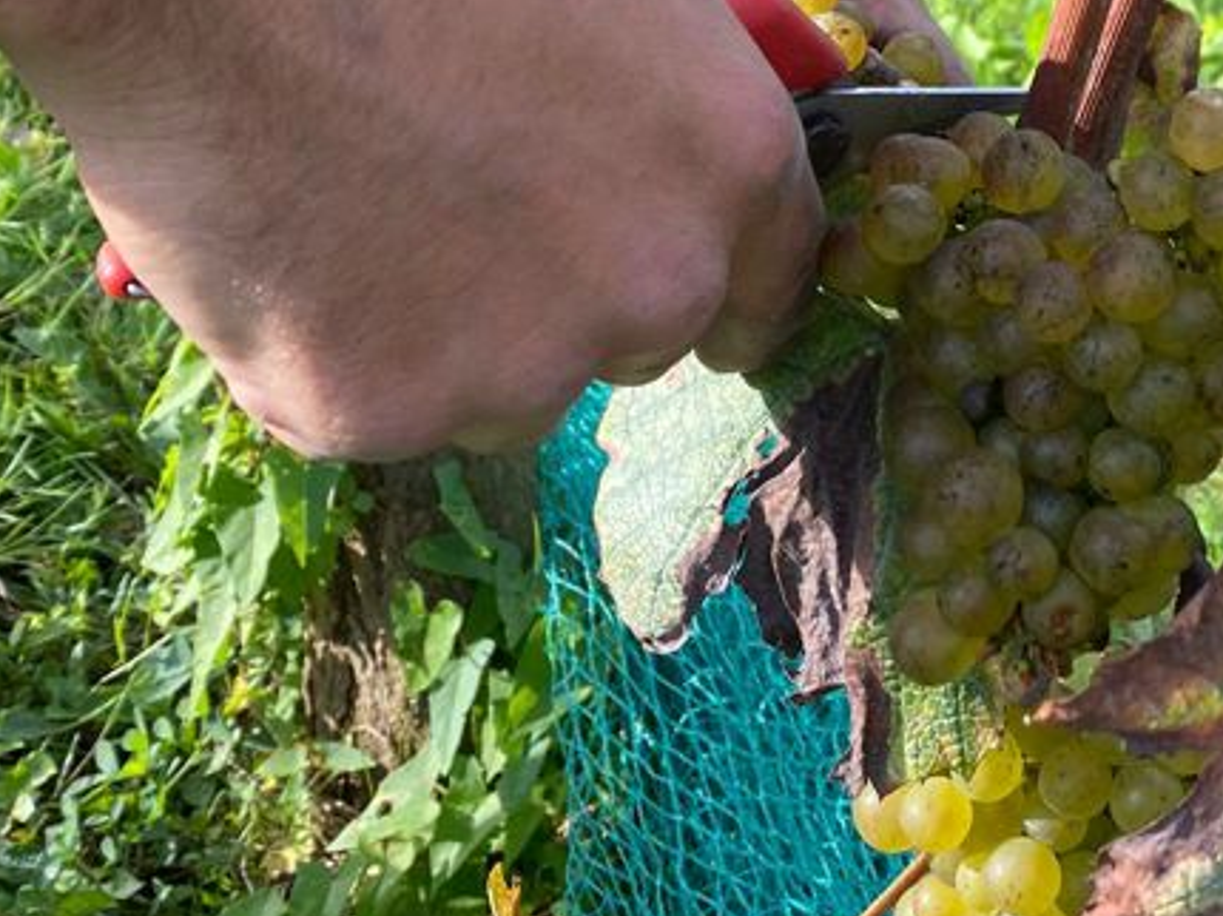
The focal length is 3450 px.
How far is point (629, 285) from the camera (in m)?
0.515
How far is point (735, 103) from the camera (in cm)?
51.8
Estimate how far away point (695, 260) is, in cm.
51.8
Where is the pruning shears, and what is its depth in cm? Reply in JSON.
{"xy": [812, 89], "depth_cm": 57.2}
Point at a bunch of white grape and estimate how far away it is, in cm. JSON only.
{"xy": [1070, 362], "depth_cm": 51.8}
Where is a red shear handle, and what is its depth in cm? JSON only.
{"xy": [749, 9], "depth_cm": 56.8}
